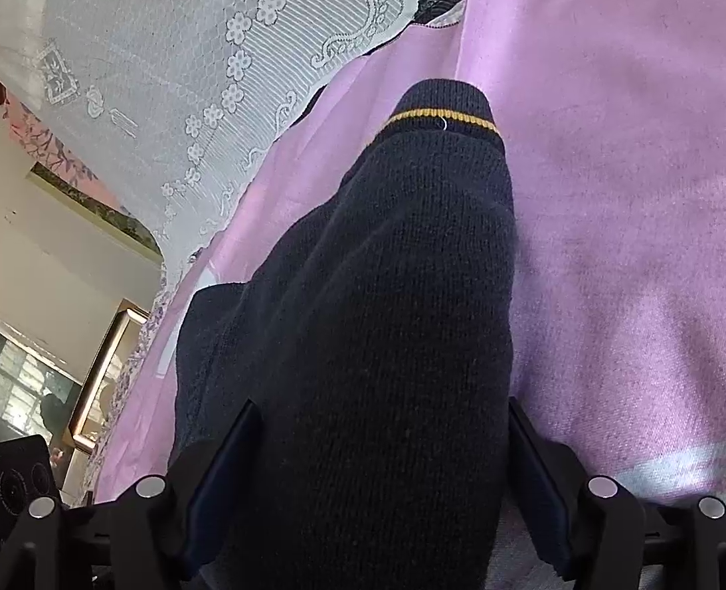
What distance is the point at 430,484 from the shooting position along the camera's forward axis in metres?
0.08

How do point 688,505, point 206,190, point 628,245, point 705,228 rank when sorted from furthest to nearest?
1. point 206,190
2. point 628,245
3. point 705,228
4. point 688,505

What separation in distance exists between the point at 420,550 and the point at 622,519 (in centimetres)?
4.0

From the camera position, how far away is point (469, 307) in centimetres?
9.7

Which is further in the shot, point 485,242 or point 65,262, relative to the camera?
point 65,262

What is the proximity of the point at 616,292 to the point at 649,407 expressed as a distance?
36mm

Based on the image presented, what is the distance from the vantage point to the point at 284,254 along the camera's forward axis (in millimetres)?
170

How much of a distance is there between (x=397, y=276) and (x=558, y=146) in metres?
0.10

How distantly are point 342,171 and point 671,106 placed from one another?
0.808ft

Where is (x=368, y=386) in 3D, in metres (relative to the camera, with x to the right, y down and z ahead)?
(0.001, 0.020, 0.088)

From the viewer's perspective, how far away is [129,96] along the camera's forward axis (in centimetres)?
60.7

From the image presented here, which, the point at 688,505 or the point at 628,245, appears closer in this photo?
the point at 688,505

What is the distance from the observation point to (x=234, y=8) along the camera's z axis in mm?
430

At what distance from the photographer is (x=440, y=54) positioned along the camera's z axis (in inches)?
10.95

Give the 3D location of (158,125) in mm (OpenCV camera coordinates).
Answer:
(-382, -314, 647)

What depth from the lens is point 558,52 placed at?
0.17 m

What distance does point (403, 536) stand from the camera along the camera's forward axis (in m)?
0.07

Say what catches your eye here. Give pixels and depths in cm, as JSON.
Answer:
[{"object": "sheet", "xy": [709, 181], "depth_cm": 8.4}, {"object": "sweater", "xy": [390, 281], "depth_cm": 9.9}]
